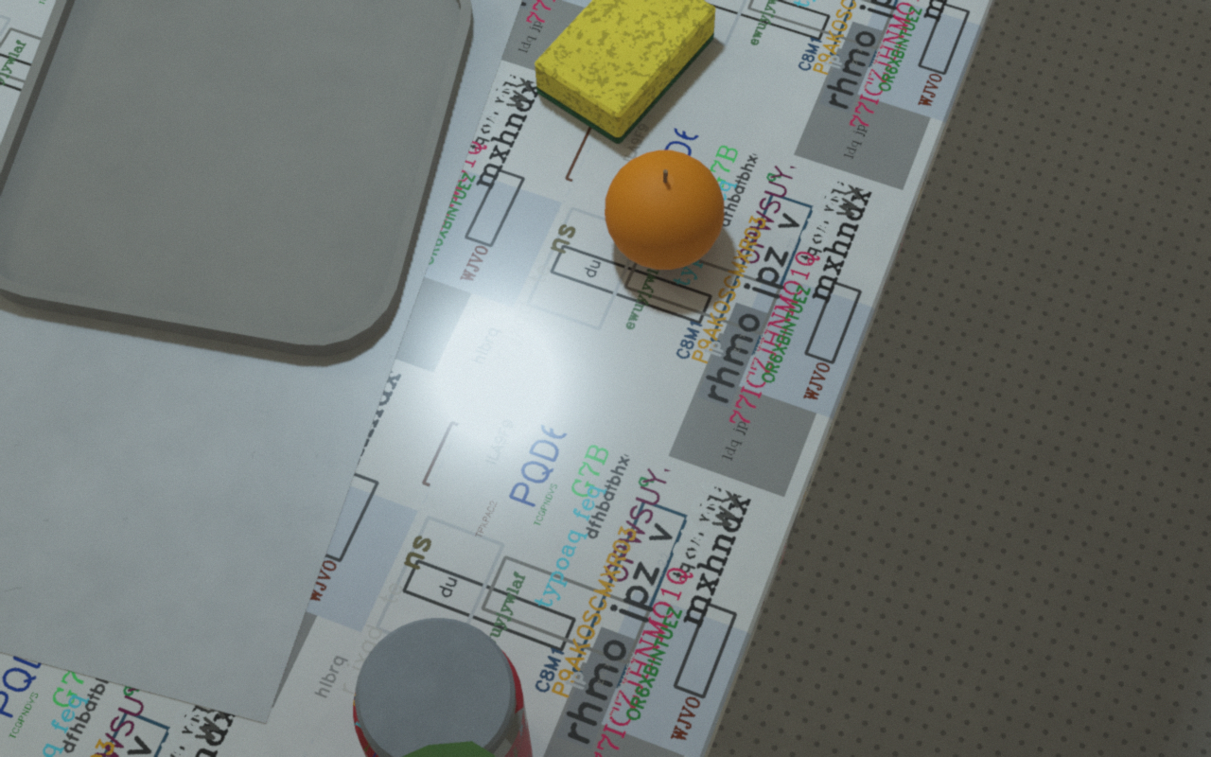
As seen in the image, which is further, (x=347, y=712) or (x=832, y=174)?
(x=832, y=174)

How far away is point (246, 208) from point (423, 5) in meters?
0.171

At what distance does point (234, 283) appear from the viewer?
1.161 m

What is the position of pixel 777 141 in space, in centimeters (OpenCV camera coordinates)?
(10.0, -13.9, 120.2)

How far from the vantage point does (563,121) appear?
3.970 feet

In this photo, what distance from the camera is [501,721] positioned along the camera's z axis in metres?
0.913

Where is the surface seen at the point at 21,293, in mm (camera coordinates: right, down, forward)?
(-326, -47, 1148)

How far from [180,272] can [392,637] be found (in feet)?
1.074

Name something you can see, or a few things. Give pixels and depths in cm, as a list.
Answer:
- sponge (623,60): 119.1 cm

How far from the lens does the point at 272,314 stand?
1152 mm

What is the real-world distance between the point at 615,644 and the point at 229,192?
35.2cm

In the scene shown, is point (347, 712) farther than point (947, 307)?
No

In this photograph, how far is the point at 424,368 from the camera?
1.140 meters

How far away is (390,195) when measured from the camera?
118.5 cm

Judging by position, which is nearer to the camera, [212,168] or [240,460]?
[240,460]

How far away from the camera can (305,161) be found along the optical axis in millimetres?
1196

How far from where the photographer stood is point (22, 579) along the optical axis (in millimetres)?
1088

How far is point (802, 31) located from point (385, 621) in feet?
1.440
